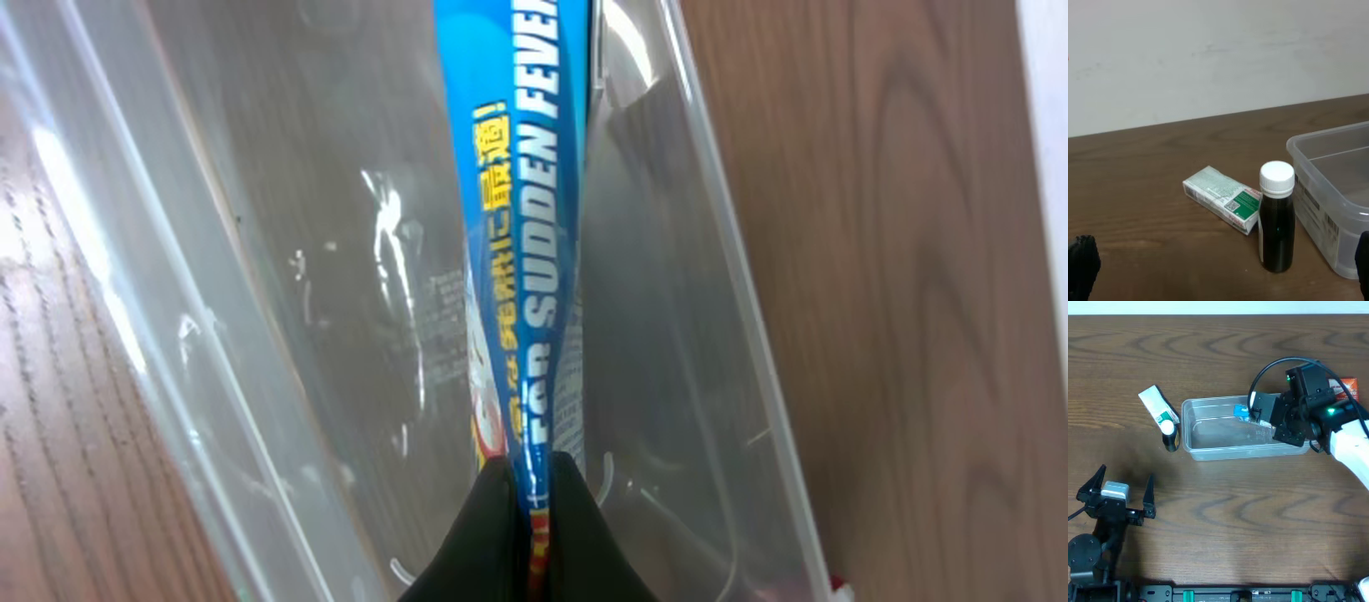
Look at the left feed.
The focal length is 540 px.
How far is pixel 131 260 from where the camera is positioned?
0.179 meters

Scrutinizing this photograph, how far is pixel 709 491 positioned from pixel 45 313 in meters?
0.273

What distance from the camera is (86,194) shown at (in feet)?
0.572

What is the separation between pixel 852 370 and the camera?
28.6cm

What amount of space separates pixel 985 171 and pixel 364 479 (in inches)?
14.61

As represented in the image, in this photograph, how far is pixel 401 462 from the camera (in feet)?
0.697

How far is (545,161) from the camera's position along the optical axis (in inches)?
3.15

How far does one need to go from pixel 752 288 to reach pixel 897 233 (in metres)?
0.099

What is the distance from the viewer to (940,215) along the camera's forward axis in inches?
11.82

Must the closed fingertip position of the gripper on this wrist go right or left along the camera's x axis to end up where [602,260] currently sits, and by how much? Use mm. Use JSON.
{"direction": "right", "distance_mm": 32}

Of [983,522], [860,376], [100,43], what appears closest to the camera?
[100,43]

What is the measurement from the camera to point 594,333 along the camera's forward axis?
0.236 m

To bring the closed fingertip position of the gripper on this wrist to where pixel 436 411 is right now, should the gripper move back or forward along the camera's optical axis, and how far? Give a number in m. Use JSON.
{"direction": "forward", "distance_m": 0.121}

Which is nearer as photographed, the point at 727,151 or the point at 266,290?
the point at 266,290

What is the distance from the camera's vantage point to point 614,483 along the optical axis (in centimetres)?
24.4

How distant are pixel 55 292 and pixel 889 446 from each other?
0.383 meters

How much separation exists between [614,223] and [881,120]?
0.167 m

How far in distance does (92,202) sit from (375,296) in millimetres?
95

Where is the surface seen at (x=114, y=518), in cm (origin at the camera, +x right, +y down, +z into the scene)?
(-14.1, 7.5, 18.2)

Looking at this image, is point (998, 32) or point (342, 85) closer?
point (342, 85)

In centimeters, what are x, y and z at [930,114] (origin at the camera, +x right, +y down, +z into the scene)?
(22.0, -10.1, 29.4)

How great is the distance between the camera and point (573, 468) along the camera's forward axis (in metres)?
0.085

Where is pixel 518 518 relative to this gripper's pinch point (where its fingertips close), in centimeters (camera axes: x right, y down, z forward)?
(-0.1, -0.4, -2.0)

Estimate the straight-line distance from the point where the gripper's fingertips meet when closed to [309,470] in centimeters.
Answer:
13.8

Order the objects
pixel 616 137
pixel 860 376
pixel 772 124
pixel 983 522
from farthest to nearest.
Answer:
pixel 983 522 > pixel 860 376 > pixel 772 124 > pixel 616 137

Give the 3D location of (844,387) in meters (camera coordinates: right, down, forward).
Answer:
(0.168, 0.047, 0.285)

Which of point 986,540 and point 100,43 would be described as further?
point 986,540
